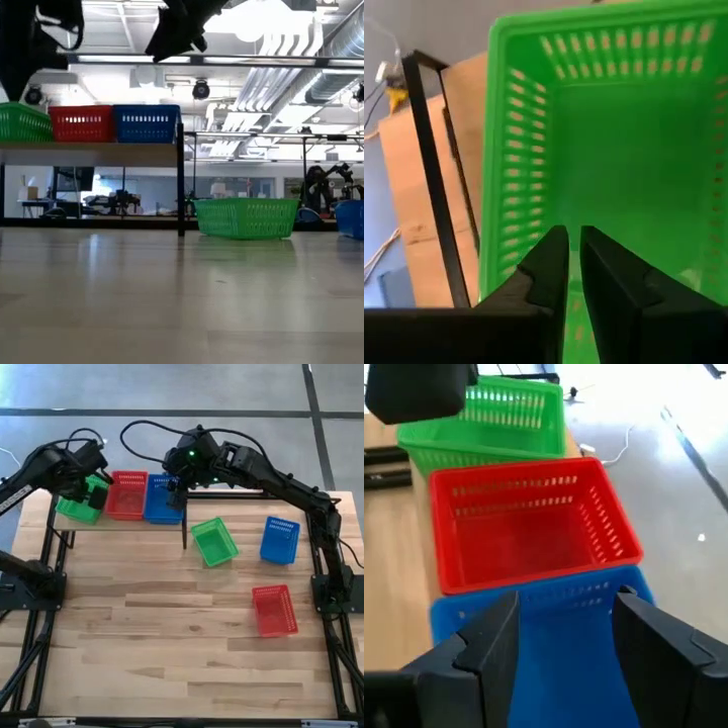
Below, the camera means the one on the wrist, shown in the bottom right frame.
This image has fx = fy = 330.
### Give the along-axis distance from the fingertip plane to the blue basket near (541, 637).
13.5 cm

### In the picture from the camera on the wrist, what's the up/down difference between the blue basket near (541, 637) and the gripper's direction line?
11.2 cm down

